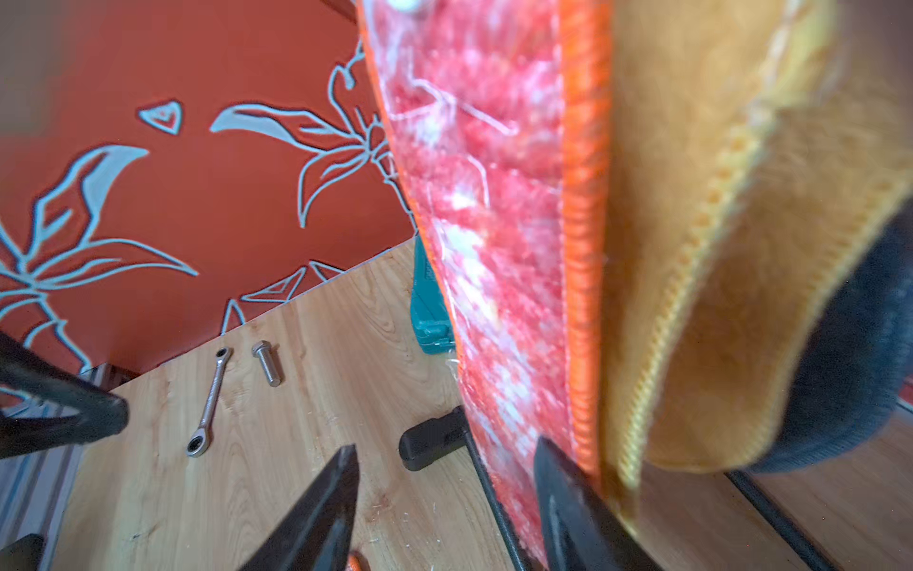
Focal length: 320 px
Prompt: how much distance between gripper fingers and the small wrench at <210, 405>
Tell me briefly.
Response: Looks like 42.1 cm.

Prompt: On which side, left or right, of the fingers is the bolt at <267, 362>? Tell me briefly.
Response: left

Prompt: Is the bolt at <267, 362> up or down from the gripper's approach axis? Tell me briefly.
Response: You'd move down.

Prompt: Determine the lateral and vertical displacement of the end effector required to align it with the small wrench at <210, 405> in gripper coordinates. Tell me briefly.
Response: Move 28.9 cm to the left and 21.4 cm down.

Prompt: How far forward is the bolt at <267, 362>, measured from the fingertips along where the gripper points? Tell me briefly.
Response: Looks like 25.7 cm.

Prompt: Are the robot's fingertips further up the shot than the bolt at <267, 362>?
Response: No.

